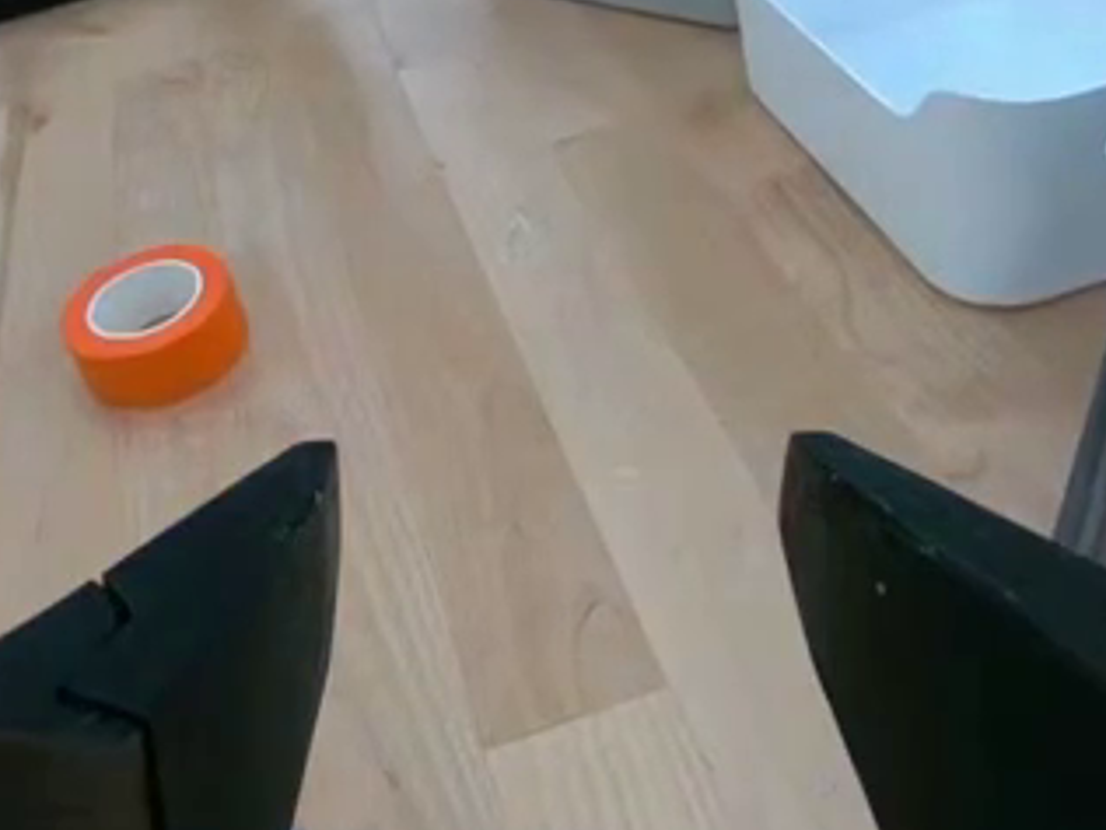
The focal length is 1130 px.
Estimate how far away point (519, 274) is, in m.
0.411
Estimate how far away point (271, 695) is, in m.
0.080
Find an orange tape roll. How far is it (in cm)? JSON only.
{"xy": [152, 313], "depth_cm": 40.8}
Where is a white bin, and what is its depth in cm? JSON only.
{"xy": [978, 29], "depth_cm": 47.1}
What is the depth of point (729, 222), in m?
0.411
